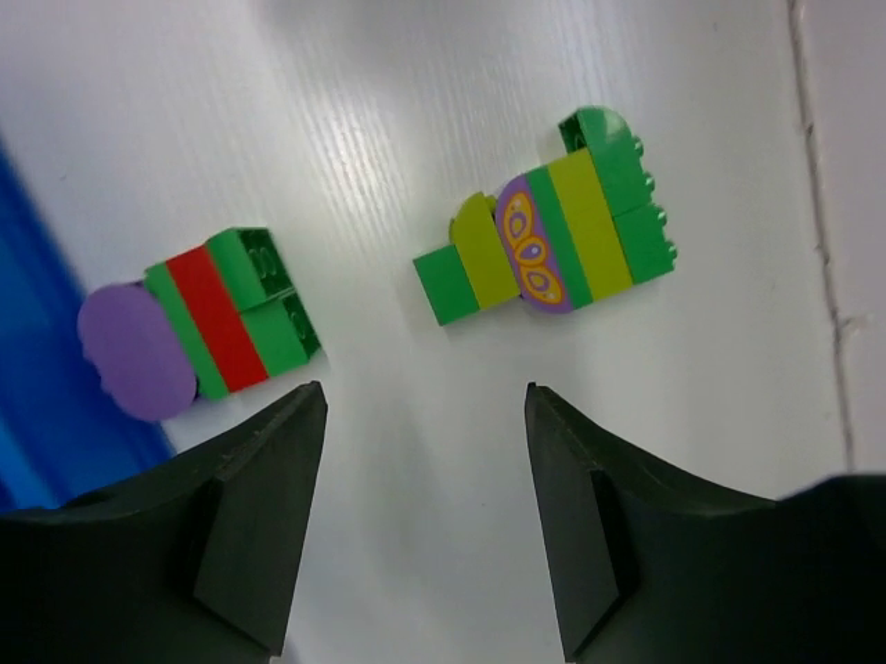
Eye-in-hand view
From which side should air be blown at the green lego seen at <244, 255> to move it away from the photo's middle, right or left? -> right
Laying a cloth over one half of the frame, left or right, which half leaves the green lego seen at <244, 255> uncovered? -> right
